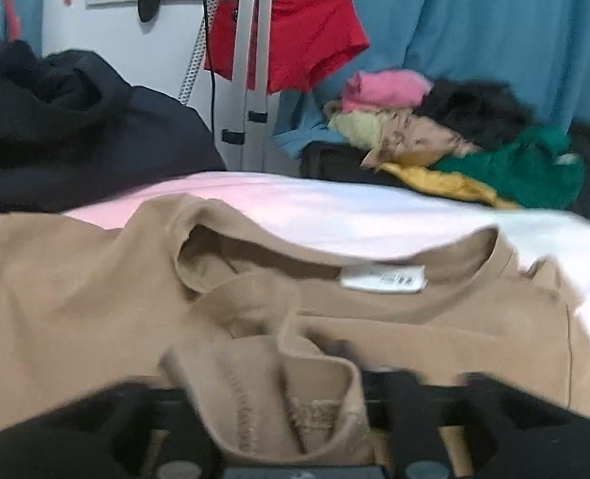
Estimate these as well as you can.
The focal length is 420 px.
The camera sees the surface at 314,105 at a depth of 121 centimetres.
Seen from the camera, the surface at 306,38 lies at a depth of 94 centimetres.
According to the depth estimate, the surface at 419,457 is 6 centimetres from the camera.
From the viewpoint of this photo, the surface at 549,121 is 126 centimetres away.
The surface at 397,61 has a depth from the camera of 118 centimetres.
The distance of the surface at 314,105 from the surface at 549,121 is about 83 centimetres.
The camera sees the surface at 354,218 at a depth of 35 centimetres.
